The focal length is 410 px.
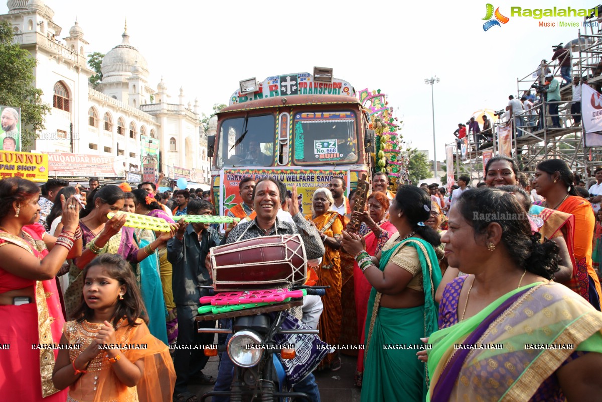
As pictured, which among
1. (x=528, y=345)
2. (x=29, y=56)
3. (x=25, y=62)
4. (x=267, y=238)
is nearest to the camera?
(x=528, y=345)

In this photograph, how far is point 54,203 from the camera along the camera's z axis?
5219 mm

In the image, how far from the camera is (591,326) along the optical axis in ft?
4.06

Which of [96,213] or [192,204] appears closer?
[96,213]

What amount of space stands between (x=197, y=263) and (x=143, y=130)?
37.6m

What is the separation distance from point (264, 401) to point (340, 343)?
2671 millimetres

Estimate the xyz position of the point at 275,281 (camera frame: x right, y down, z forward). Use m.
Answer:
(-0.15, 0.47, 2.44)

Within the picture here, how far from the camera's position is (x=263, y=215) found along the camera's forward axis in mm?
3053

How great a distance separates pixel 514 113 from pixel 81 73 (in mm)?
27450

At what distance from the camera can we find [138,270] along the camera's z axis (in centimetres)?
354

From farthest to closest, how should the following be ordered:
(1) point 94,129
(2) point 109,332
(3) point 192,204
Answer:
(1) point 94,129 > (3) point 192,204 > (2) point 109,332

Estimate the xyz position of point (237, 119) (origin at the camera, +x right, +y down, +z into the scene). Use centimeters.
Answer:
(-107, -137, 688)

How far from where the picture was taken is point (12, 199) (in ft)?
8.13

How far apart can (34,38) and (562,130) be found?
2737 centimetres

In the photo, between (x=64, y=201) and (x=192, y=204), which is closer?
(x=64, y=201)

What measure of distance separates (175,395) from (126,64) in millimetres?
46212

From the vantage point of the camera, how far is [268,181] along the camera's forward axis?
311cm

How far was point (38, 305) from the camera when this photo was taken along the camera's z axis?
8.46ft

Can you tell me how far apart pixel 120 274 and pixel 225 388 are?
0.94m

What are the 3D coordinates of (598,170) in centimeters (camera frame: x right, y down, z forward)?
(602, -61, 831)

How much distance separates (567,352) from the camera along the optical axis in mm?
1254

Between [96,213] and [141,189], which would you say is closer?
[96,213]

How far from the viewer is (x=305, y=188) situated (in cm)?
601
